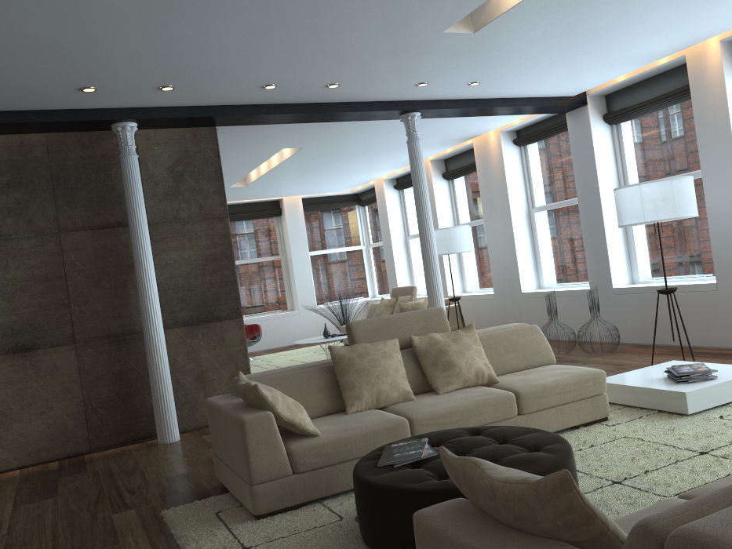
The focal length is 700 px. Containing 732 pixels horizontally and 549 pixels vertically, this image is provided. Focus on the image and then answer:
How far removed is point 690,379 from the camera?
4.87m

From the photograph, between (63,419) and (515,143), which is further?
(515,143)

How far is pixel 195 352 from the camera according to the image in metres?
6.69

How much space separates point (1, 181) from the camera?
610cm

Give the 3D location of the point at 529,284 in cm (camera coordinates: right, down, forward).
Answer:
(235, 14, 1000)

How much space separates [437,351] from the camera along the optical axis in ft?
15.9

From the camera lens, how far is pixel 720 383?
475cm

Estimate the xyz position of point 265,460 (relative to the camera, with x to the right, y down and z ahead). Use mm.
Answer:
(-548, 1017, 3801)

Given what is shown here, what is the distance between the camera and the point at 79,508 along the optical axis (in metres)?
4.57

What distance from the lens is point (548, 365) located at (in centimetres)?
521

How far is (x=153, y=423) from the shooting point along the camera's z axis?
256 inches

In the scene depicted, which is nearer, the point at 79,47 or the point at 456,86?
the point at 79,47

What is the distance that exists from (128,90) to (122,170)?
2.89ft

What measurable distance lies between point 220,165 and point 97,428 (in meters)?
2.72

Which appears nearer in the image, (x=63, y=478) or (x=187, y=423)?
(x=63, y=478)

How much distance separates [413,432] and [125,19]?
3.05 meters

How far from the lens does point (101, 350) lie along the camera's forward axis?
635 centimetres

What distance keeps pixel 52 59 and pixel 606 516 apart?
4.59 metres

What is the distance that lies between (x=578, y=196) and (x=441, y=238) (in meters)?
1.93

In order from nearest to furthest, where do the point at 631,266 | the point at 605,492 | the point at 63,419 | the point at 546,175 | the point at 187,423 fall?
1. the point at 605,492
2. the point at 63,419
3. the point at 187,423
4. the point at 631,266
5. the point at 546,175

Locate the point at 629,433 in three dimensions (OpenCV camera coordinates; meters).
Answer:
(1.68, 1.01, 4.42)

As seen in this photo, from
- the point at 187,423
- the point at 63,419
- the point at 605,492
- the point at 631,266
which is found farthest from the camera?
the point at 631,266

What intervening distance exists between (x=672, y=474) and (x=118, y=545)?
2.95 meters
